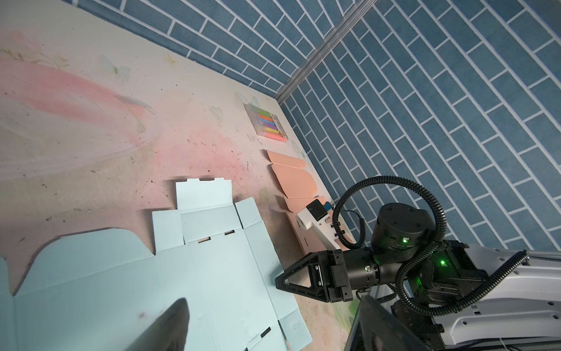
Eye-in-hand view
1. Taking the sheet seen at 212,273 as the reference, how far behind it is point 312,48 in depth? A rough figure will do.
472 millimeters
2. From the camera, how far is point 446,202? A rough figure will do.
610 millimeters
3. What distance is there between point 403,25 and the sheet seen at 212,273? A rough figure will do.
849 millimeters
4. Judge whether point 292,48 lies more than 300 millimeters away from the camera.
yes
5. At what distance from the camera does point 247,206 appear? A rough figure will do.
365 millimeters
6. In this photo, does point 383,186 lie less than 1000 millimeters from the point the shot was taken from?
yes
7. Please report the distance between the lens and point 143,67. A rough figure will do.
372 millimeters
